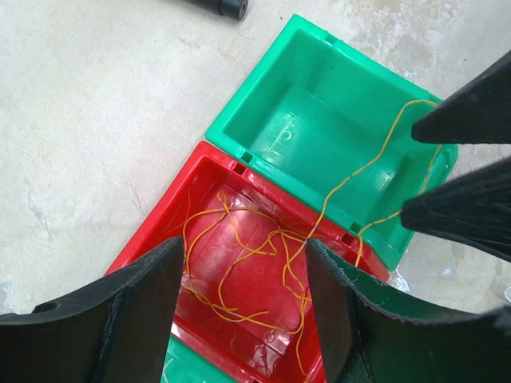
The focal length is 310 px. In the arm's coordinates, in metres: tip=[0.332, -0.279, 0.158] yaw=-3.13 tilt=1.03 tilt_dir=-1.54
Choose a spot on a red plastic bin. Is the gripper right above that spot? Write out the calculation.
Red plastic bin: pixel (252, 353)
Going straight down, the gripper lands at: (254, 248)
Error right in the image ≈ -0.001 m
Error up in the image ≈ -0.089 m
Image right, in the arm's axes = (cos(yaw), sin(yaw)) = (cos(-3.13), sin(-3.13)) = (-1.000, -0.012)
Image up, in the arm's axes = (-sin(yaw), cos(yaw)) = (0.012, -1.000)
Move = error right × image right + error up × image up = -0.001 × (-1.000, -0.012) + (-0.089) × (0.012, -1.000) = (0.000, 0.089) m
New position = tip + move = (0.332, -0.279) + (0.000, 0.089) = (0.332, -0.190) m
Length of the move = √(0.000² + 0.089²) = 0.089 m
Lined up (within 0.02 m)? 0.089 ≥ 0.02, so no
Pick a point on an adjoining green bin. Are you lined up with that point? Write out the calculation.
Adjoining green bin: pixel (311, 115)
Going straight down, the gripper lands at: (254, 248)
Error right in the image ≈ 0.055 m
Error up in the image ≈ 0.128 m
Image right, in the arm's axes = (cos(yaw), sin(yaw)) = (cos(-3.13), sin(-3.13)) = (-1.000, -0.012)
Image up, in the arm's axes = (-sin(yaw), cos(yaw)) = (0.012, -1.000)
Move = error right × image right + error up × image up = 0.055 × (-1.000, -0.012) + 0.128 × (0.012, -1.000) = (-0.053, -0.129) m
New position = tip + move = (0.332, -0.279) + (-0.053, -0.129) = (0.279, -0.408) m
Length of the move = √((-0.053)² + (-0.129)²) = 0.139 m
Lined up (within 0.02 m)? 0.139 ≥ 0.02, so no
